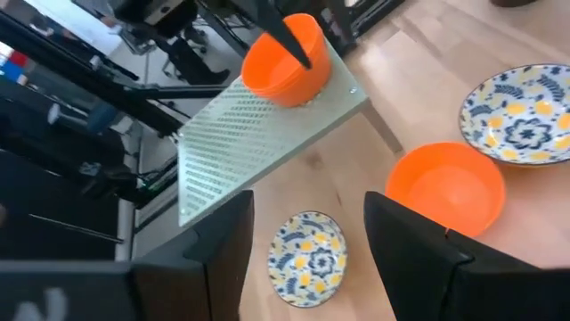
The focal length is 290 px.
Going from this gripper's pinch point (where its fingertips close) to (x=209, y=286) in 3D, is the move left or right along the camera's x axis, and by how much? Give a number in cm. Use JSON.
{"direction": "left", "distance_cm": 2.6}

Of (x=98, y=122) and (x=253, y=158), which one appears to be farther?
(x=98, y=122)

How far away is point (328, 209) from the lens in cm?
46.1

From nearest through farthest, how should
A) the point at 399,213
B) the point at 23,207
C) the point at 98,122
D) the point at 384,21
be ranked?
the point at 399,213, the point at 384,21, the point at 23,207, the point at 98,122

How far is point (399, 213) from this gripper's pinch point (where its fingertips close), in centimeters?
3.4

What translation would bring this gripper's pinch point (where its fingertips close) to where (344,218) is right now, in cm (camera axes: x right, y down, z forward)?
(8.0, 6.9, 32.7)

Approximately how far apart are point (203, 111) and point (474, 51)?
0.474 metres

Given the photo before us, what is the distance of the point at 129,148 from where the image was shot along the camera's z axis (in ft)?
12.789

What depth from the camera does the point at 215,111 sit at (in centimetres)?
54.4

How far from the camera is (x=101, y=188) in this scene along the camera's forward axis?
740mm

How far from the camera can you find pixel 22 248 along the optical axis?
219.7cm

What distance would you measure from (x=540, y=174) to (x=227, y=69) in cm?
264.3

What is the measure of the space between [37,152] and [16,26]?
367 mm

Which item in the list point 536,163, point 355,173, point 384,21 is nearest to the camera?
point 536,163

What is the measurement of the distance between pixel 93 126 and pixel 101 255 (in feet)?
4.365

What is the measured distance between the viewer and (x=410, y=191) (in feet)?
1.263

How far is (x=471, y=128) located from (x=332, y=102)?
16.8cm

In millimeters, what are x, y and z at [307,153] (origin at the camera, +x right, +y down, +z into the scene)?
(44, -13, 541)

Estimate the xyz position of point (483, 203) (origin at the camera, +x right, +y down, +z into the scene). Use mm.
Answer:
(230, 50, 331)

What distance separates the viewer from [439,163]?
37.3 centimetres

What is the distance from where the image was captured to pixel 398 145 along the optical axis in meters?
0.421

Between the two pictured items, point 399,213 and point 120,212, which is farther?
point 120,212

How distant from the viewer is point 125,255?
2.741m

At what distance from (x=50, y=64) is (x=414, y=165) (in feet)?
1.928

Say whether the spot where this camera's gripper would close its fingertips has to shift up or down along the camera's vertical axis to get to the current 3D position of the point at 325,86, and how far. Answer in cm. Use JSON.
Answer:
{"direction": "up", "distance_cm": 11.7}

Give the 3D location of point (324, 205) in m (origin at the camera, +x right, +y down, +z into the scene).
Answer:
(0.065, 0.072, 0.468)

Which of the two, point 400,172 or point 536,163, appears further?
point 400,172
